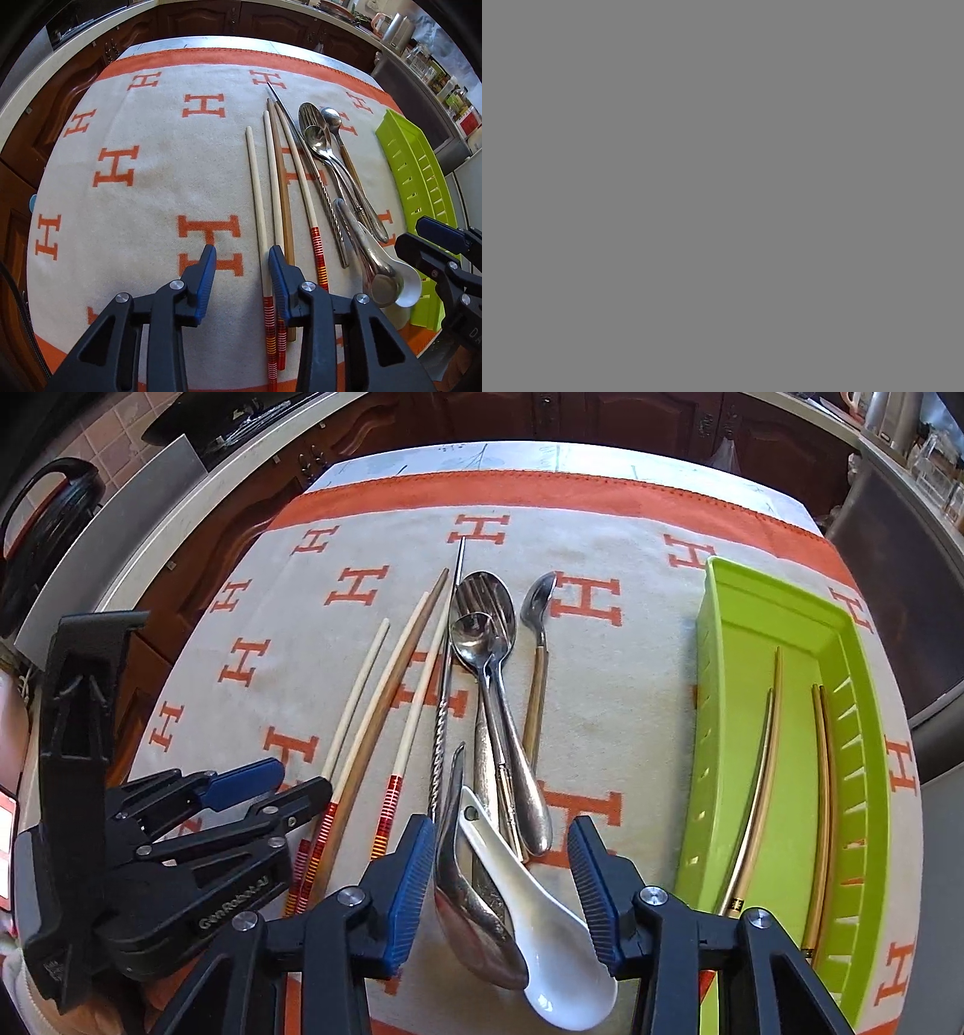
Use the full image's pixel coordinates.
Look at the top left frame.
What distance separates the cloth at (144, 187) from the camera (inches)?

5.4

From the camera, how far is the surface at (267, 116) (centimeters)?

18.0

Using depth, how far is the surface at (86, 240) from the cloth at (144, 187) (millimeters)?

71

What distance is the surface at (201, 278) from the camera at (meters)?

0.085

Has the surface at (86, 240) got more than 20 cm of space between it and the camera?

no

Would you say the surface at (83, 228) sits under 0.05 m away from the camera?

no

